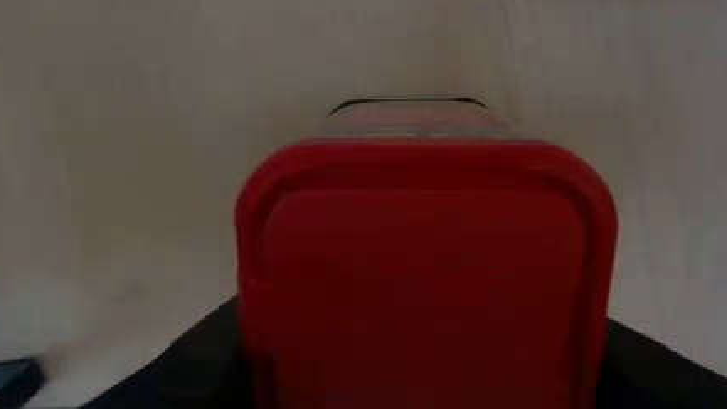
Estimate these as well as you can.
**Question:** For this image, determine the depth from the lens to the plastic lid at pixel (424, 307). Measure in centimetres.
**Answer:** Estimated at 6.7 cm.

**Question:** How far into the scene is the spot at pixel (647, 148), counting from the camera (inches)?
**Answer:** That's 6.1 in.

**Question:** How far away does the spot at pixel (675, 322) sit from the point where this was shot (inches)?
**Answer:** Somewhere near 6.6 in.

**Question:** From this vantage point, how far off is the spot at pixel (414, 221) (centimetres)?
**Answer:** That's 6.4 cm.

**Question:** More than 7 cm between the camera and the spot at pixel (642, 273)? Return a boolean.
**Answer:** True

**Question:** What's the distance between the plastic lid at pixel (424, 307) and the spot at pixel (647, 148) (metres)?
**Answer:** roughly 0.118 m

